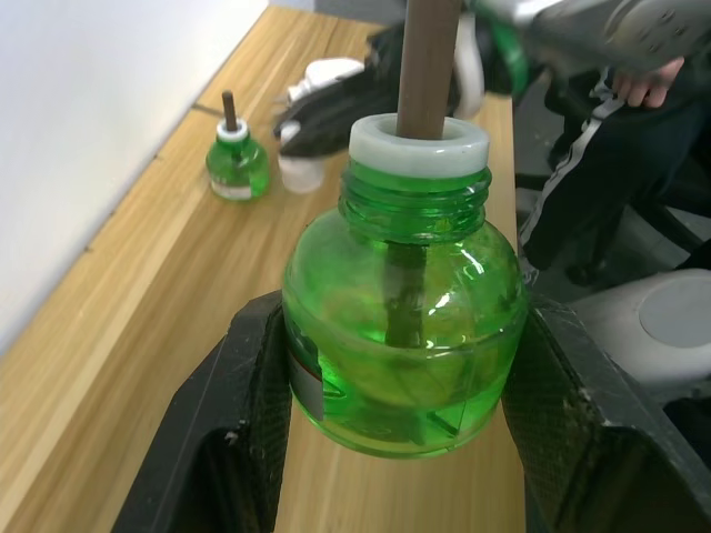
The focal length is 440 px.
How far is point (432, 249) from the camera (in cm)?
6.7
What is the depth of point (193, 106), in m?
0.414
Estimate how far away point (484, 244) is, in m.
0.071
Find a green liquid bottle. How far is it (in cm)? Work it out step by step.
Location: (238, 161)
Edge pixels: (237, 120), (237, 200)
Span in the image = 200 - 120 = 80 px
Real span ≈ 6.2 cm
Depth = focal length · real span / span in the image = 440 · 6.2 / 80 = 34.1 cm
